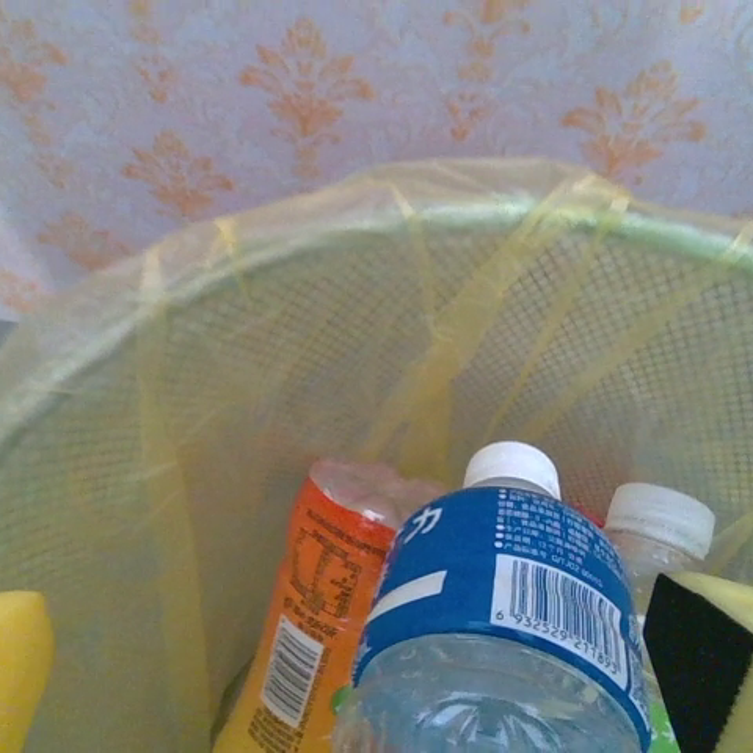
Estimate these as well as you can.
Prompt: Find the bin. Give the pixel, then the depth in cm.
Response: 298,345, 16.6cm

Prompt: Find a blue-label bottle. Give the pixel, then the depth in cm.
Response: 502,604, 12.7cm

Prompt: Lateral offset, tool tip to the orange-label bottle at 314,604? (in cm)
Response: left 1.0

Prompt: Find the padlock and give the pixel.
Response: not visible

